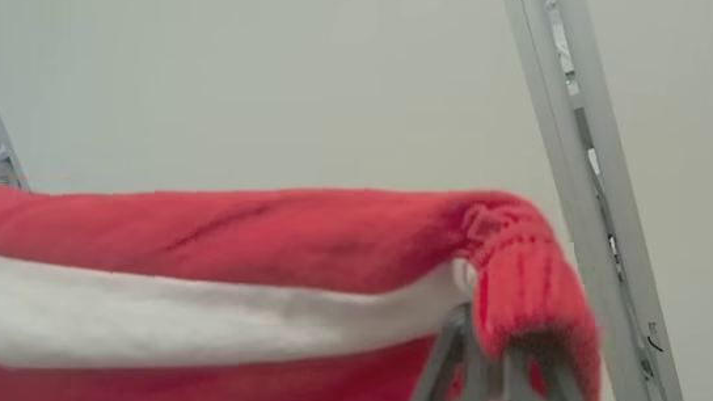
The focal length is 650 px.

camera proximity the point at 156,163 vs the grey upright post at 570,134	The grey upright post at 570,134
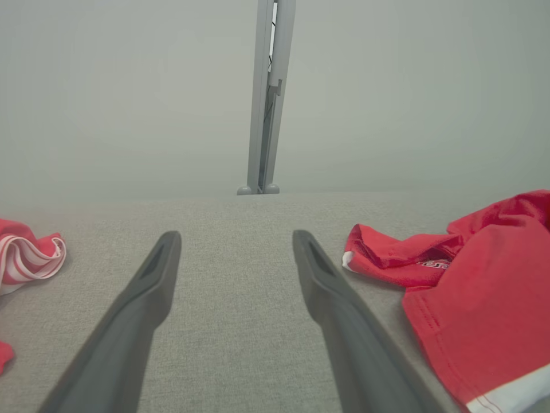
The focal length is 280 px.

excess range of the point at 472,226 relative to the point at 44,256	12.3 cm
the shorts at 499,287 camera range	26.3 cm
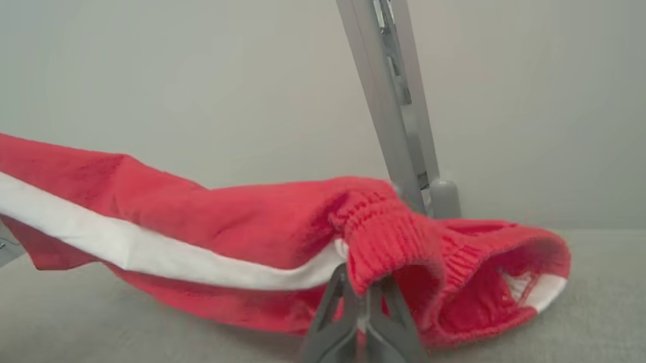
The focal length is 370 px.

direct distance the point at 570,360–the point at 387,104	40.9 cm
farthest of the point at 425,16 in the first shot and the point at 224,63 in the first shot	The point at 224,63 in the first shot
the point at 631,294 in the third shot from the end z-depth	64.6 cm
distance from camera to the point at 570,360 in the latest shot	13.4 cm
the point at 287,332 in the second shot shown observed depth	24.2 cm
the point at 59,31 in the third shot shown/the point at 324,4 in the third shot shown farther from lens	The point at 59,31 in the third shot shown
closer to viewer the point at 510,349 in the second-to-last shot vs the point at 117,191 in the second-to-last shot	The point at 510,349 in the second-to-last shot
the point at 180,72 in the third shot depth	64.9 cm
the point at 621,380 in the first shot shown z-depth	66.5 cm
